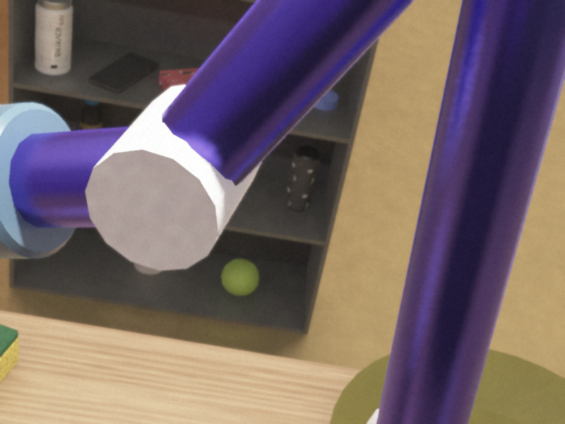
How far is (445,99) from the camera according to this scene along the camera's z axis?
351mm

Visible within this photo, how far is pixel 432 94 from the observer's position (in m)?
3.083

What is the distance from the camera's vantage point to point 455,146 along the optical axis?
13.79 inches

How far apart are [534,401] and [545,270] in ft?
5.439

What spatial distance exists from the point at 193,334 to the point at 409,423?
1588mm

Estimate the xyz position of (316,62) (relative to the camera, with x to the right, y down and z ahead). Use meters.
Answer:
(0.012, -0.052, 0.329)

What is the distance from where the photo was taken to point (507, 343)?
2.126m

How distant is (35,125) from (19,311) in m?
1.626

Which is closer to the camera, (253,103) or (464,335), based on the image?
(253,103)

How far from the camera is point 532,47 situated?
320 mm

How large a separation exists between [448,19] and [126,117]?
195.2cm

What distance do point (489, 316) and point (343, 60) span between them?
13.1cm

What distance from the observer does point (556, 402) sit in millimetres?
786

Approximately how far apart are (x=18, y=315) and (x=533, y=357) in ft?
5.073

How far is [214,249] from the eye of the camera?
2207 mm

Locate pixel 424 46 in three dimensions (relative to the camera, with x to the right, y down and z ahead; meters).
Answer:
(0.509, -0.589, 3.380)

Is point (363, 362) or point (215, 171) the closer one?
point (215, 171)

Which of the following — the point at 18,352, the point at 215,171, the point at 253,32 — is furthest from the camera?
the point at 18,352

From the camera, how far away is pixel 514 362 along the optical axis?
808 millimetres

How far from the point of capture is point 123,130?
0.383 metres

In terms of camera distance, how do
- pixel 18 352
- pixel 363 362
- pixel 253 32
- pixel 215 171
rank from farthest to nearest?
pixel 363 362, pixel 18 352, pixel 215 171, pixel 253 32

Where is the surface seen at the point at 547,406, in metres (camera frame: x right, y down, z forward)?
(0.220, 0.161, 0.784)

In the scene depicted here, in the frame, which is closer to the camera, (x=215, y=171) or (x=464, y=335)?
(x=215, y=171)
